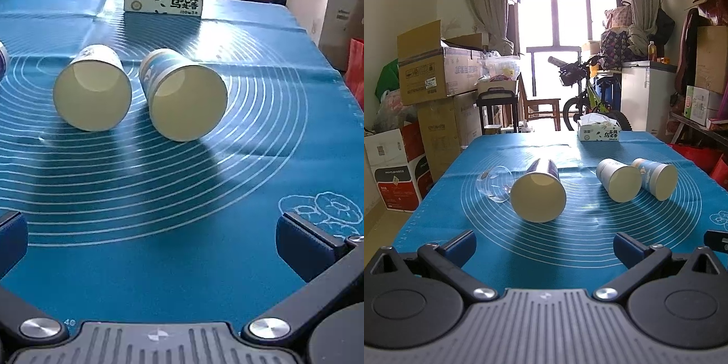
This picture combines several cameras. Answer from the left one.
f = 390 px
[request] How far should the jaws open to grab the pale cup near 94,94 in centimetres? A rough figure will do.
[reply] About 7 centimeters, judging by the image.
[request] The tissue box near 164,0 and the blue-printed cup near 182,94: which one is nearer to the camera?
[reply] The nearer one is the blue-printed cup.
[request] The pale cup near 94,94 — depth in centimetres? A rough figure will do.
[reply] 33 centimeters.
